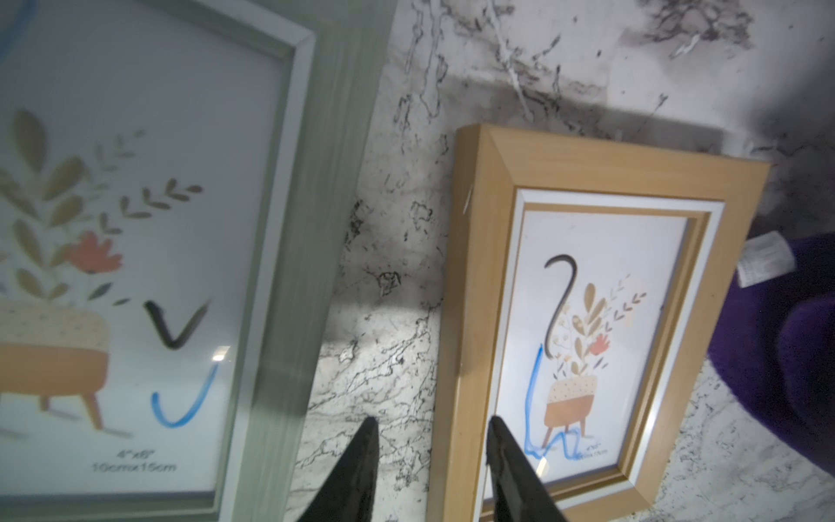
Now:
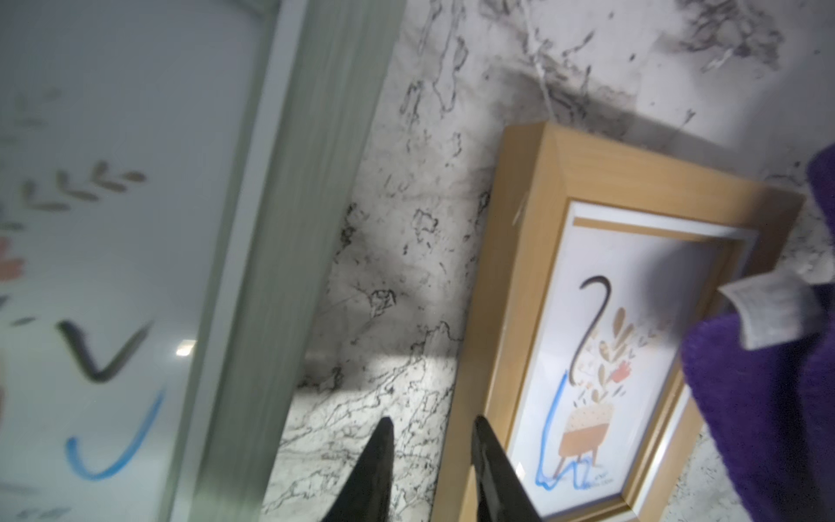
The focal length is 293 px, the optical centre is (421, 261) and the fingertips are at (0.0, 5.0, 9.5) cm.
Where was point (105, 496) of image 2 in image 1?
[180, 441]
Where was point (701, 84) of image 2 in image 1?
[671, 69]
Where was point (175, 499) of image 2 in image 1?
[230, 449]
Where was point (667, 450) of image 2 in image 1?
[657, 420]
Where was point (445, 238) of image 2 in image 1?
[439, 225]
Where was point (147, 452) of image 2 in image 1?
[208, 408]
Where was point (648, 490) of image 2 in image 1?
[642, 460]
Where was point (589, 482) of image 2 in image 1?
[580, 452]
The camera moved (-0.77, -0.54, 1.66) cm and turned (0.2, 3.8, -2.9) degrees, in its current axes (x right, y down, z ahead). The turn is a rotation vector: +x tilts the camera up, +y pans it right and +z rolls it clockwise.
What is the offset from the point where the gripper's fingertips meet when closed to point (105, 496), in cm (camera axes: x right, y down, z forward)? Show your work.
Same point in image 1: (180, 441)
Lens distortion: small
Without the rotation = (180, 441) rotated by (-0.2, -3.8, 2.9) degrees = (135, 440)
Shift in y = 440 - 496 = -56 px
Pixels from centre = 440 - 261 = 179 px
Depth = (focal length * move down - pixels from centre * move ahead) / shift = (293 * (-0.54) - 179 * 1.66) / (-56) = (-158.22 - 297.14) / (-56) = -455.36 / (-56) = 8.1 cm
Right of the camera ≈ -8.8 cm
Down from the camera ≈ 6.1 cm
From the fingertips = (right, down, depth) - fingertips = (-8.8, 6.1, 8.1) - (0.0, 5.0, 9.5) = (-8.8, 1.1, -1.4) cm
Between the fingers? no
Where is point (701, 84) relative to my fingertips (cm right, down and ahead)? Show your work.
Same point in image 1: (671, 69)
Lens distortion: small
Without the rotation = (671, 69) rotated by (-0.2, -3.8, 2.9) degrees = (647, 92)
Shift in x = 647 - 701 = -54 px
Pixels from centre = 647 - 421 = 226 px
Depth = (focal length * move right - pixels from centre * move ahead) / shift = (293 * (-0.77) - 226 * 1.66) / (-54) = (-225.61 - 375.16) / (-54) = -600.77 / (-54) = 11.1 cm
Right of the camera ≈ 10.6 cm
Down from the camera ≈ -6.3 cm
From the fingertips = (right, down, depth) - fingertips = (10.6, -6.3, 11.1) - (0.0, 5.0, 9.5) = (10.6, -11.3, 1.6) cm
Between the fingers? no
